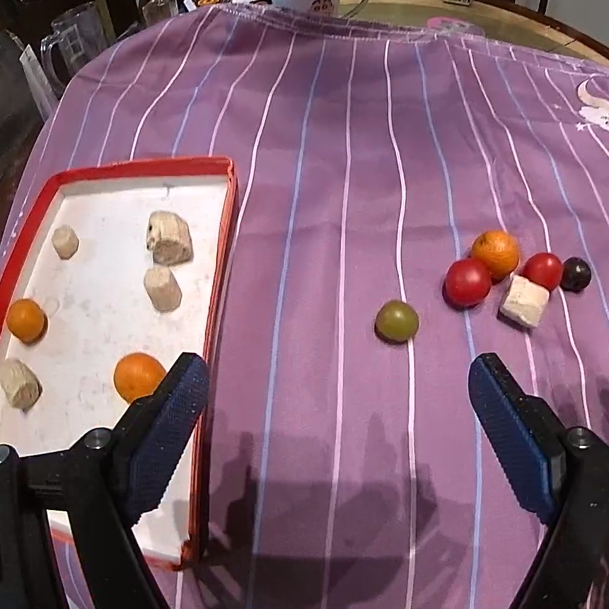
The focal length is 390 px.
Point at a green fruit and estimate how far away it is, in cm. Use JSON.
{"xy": [395, 318], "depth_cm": 23.6}
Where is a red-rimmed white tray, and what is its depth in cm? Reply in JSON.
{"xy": [101, 316], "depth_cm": 25.0}
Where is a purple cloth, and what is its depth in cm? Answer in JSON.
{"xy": [367, 517], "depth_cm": 18.2}
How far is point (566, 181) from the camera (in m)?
0.335
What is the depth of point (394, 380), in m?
0.232
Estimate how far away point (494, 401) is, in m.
0.095
